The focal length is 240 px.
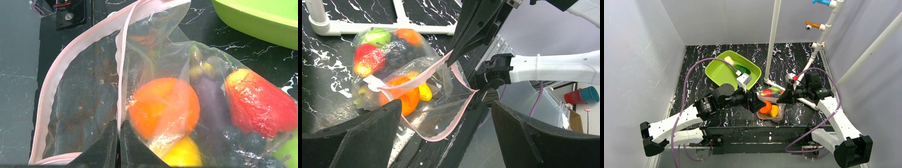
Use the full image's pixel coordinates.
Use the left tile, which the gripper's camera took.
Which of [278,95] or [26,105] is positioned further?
[26,105]

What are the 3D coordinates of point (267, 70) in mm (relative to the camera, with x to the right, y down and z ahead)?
(165, -19, 350)

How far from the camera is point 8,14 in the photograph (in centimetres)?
56.1

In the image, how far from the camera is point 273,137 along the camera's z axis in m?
0.23

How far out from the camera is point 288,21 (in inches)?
11.26

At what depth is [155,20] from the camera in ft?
0.63

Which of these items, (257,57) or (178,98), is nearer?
(178,98)

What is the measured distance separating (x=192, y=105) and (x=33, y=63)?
1.189 feet

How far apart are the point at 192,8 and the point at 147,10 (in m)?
0.27

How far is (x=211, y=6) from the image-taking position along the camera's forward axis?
1.387 ft

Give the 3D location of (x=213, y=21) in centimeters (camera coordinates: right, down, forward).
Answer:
(10.5, -10.4, 40.8)

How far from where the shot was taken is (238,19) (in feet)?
1.11

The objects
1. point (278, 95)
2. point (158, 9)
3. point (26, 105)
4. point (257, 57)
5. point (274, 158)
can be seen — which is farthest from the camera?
point (26, 105)

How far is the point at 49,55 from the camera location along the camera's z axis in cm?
46.3

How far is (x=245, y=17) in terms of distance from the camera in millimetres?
320

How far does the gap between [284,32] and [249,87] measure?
113 millimetres

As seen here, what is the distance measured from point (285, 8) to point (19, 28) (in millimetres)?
527
